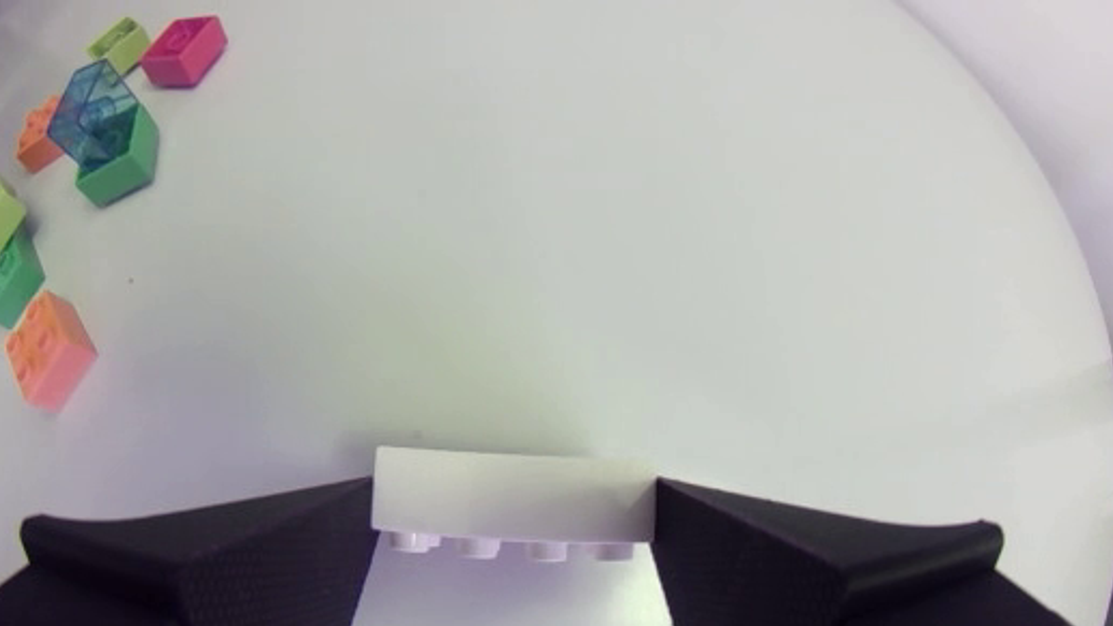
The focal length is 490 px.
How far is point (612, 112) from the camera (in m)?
0.177
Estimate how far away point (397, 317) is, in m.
0.146
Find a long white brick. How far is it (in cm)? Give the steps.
Location: (511, 500)
Edge pixels: (511, 543), (516, 455)
Size in the image = √((516 − 511)² + (543 − 455)²) = 88 px
Real size ≈ 2.0 cm
Depth = focal length × real size / size in the image = 490 × 2.0 / 88 = 11.1 cm
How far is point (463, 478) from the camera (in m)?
0.105
